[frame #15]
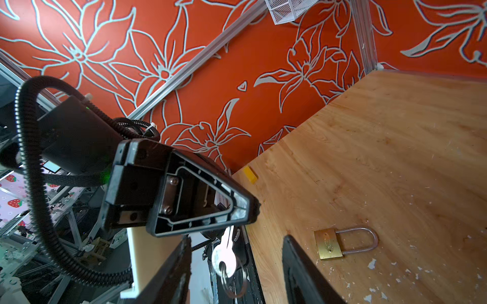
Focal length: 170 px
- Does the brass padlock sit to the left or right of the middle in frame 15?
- Right
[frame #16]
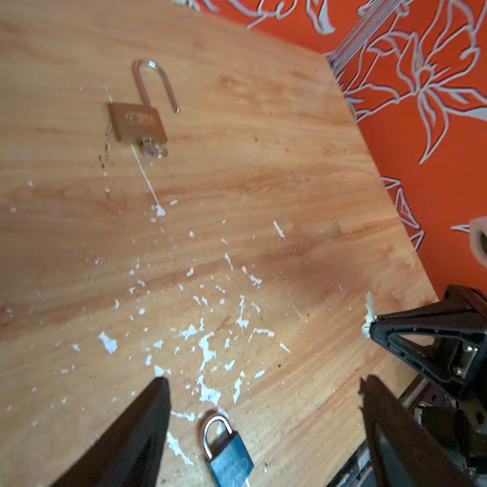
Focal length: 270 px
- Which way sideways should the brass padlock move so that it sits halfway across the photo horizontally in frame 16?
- Right
